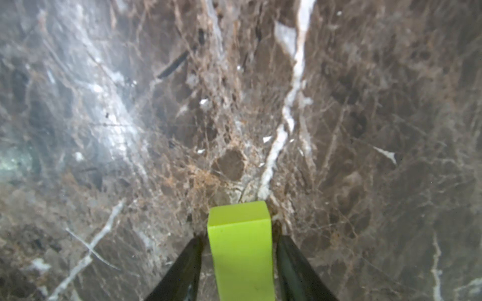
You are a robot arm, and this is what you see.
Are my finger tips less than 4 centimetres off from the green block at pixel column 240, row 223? Yes
